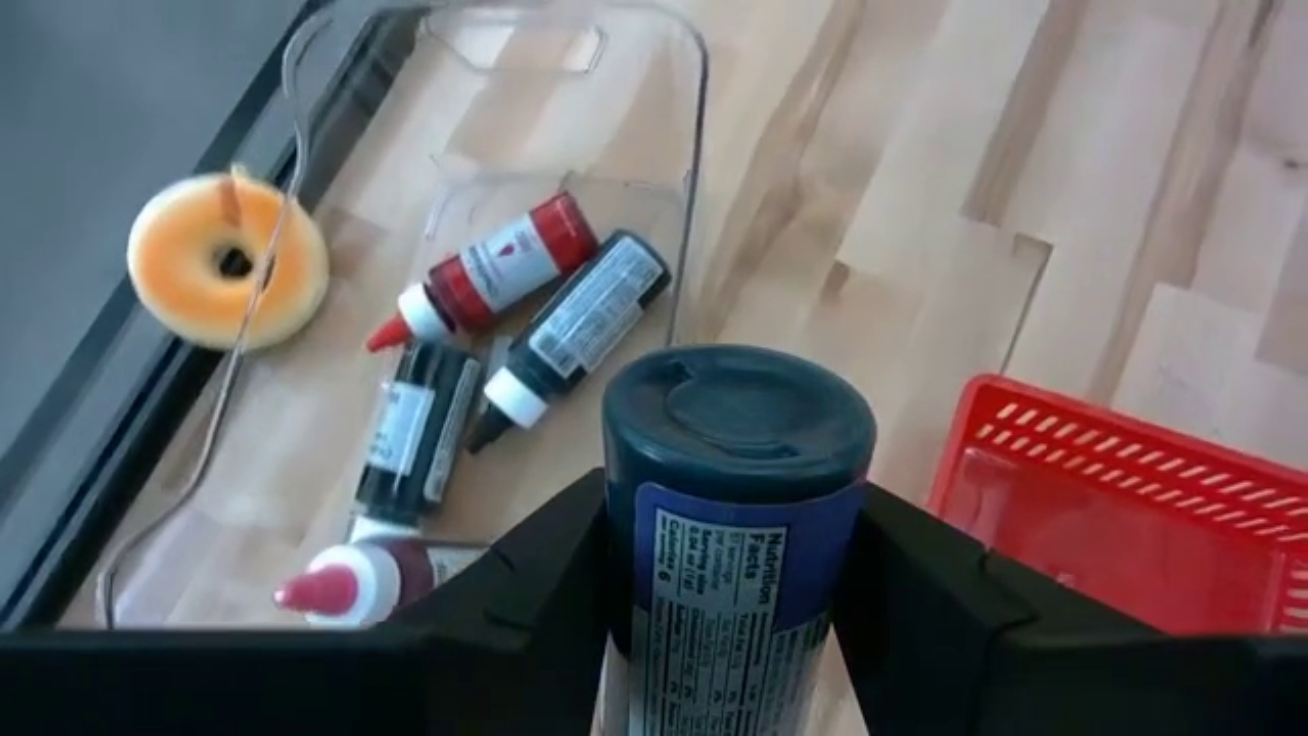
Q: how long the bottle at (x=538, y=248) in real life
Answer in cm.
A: 11.7 centimetres
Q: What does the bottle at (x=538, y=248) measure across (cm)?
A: 3.0 centimetres
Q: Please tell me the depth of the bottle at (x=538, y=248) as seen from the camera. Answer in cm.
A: 29.3 centimetres
